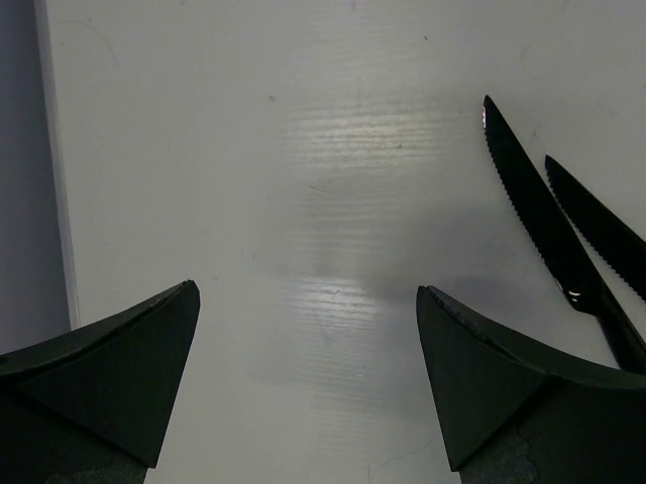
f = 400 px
In this image, the point at <185, 403> is behind the point at <203, 64> by roughly 4 cm.
The point at <490, 248> lies at roughly 21 cm from the camera.
Of the point at <636, 294> and the point at <145, 337>, the more remote from the camera is the point at <636, 294>.
The point at <128, 126> has a depth from the camera of 25 cm.
